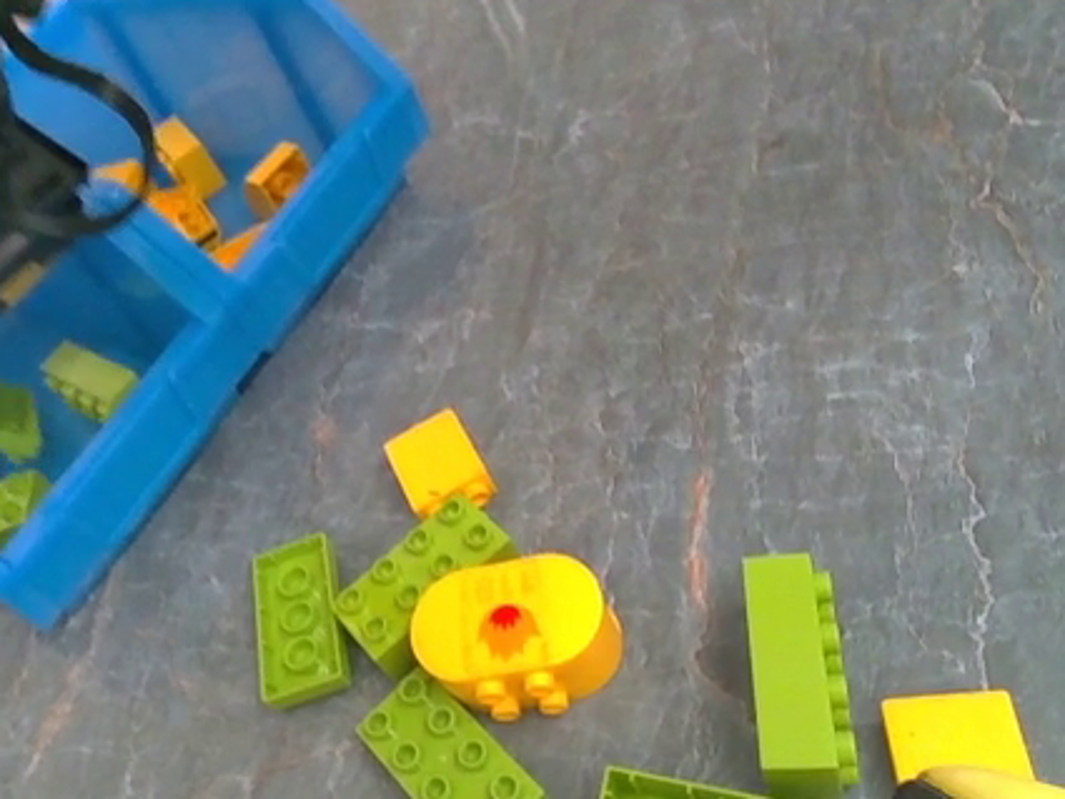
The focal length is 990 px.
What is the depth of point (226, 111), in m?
0.56
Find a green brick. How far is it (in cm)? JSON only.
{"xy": [454, 537], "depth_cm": 35.4}
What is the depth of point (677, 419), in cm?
36.9
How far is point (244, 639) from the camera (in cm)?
38.8
